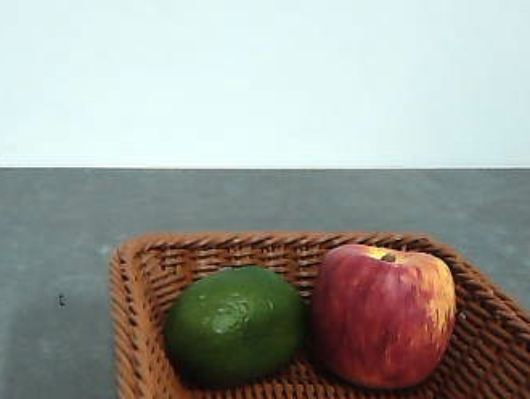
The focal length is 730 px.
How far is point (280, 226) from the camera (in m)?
0.617
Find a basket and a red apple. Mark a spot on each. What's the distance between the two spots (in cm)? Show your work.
Basket: pixel (509, 383), depth ≈ 33.5 cm
Red apple: pixel (384, 304), depth ≈ 34.4 cm
Gap across the image ≈ 6.5 cm
Depth gap = 34.4 - 33.5 = 0.9 cm
Distance = √(gap across the image² + depth gap²) = √(6.5² + 0.9²) = 6.6 cm
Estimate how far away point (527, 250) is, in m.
0.591
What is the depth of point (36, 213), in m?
0.616
